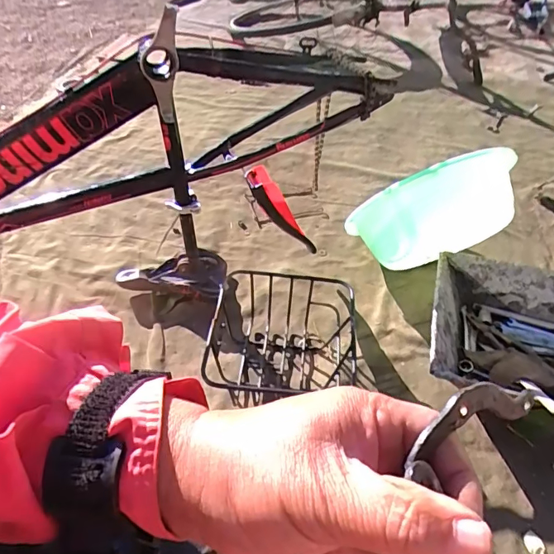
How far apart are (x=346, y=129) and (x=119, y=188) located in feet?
2.182

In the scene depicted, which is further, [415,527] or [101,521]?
[101,521]

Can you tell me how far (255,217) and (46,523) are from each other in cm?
96.3

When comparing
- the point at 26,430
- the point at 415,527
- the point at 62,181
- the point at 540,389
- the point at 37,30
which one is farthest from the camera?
the point at 37,30

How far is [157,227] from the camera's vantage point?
1158 millimetres

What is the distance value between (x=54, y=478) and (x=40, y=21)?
8.679 ft

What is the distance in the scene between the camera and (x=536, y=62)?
1.561m

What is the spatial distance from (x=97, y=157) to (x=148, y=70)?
27.54 inches

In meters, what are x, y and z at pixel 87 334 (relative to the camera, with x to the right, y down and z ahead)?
(-0.102, 0.031, 0.256)

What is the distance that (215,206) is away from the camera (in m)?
1.193

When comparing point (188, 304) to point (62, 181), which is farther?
point (62, 181)

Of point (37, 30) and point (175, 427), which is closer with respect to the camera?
point (175, 427)

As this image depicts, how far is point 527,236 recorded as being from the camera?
42.78 inches

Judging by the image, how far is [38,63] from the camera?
6.005 feet

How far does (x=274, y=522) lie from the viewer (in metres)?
0.183

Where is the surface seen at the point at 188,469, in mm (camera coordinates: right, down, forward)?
(-37, 82, 202)

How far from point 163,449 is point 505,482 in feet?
2.356

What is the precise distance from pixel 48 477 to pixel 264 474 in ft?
0.320

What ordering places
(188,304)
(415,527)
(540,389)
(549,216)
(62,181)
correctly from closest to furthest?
(415,527) → (540,389) → (188,304) → (549,216) → (62,181)

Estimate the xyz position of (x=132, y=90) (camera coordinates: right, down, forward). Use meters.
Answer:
(-0.192, -0.249, 0.634)

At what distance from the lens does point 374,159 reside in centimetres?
124.5

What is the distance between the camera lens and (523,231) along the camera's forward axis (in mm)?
1093

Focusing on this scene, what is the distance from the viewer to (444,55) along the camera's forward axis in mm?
1520
